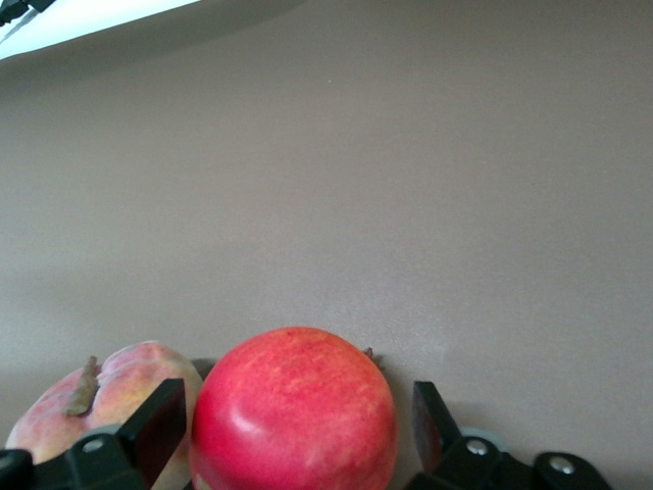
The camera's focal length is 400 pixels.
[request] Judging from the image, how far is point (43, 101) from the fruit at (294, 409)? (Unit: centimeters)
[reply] 42.8
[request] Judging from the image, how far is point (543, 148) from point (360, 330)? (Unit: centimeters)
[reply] 13.6
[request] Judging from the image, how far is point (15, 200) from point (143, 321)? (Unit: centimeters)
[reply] 20.4
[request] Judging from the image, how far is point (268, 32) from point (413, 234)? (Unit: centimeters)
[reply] 21.4
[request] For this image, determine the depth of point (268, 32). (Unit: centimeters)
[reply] 31.3
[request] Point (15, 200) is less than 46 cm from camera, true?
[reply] Yes.
